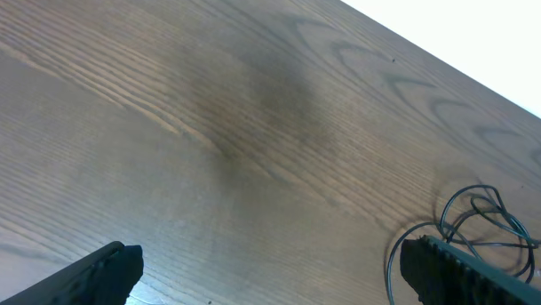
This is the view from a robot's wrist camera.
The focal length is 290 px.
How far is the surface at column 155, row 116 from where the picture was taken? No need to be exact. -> Roughly 37 centimeters.
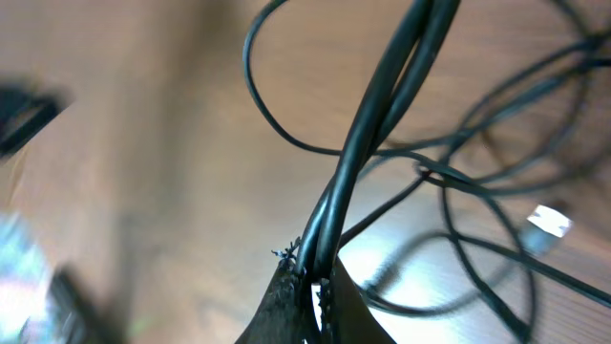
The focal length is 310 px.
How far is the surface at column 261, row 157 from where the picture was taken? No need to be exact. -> Roughly 32 centimeters.
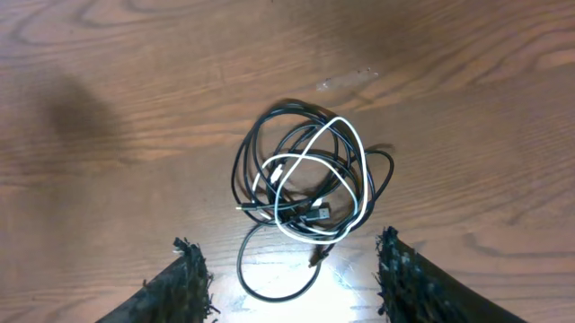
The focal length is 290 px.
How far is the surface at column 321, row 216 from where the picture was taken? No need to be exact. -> Roughly 37 centimeters.
